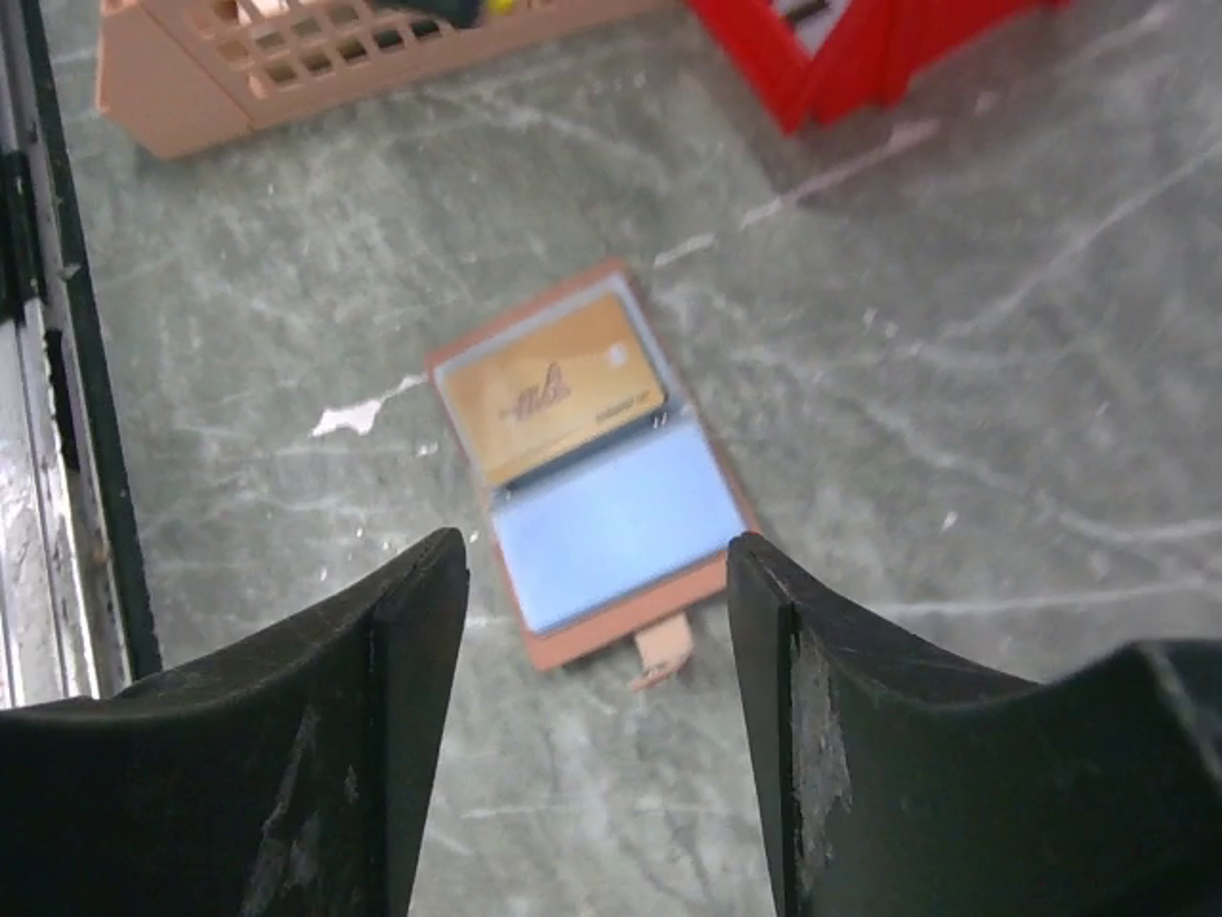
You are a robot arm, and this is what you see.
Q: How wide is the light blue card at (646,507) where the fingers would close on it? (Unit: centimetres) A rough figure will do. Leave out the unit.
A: 6
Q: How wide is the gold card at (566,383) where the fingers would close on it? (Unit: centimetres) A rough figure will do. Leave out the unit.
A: 6
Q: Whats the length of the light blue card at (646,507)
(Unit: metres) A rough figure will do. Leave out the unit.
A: 0.10
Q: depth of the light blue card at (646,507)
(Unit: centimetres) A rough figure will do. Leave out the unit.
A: 31
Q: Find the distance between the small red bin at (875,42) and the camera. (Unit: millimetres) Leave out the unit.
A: 306
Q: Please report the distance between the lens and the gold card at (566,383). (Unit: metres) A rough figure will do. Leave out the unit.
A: 0.32
